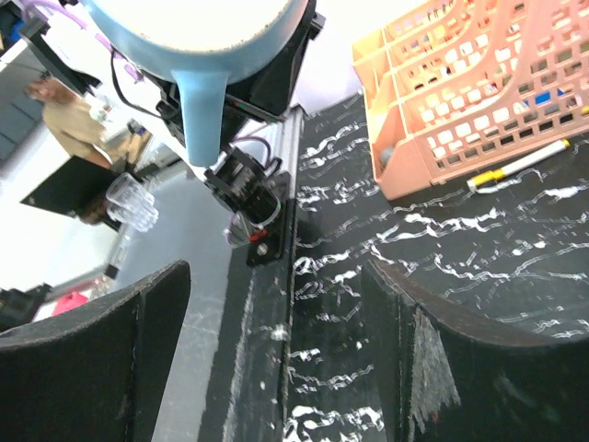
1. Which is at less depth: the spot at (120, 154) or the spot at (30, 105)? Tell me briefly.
The spot at (120, 154), it seems.
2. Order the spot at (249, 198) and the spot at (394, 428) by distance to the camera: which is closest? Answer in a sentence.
Pretty sure it's the spot at (394, 428).
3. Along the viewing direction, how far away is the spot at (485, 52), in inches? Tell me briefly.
Approximately 16.8 inches.
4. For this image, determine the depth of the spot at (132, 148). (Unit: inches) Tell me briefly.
Close to 56.0 inches.
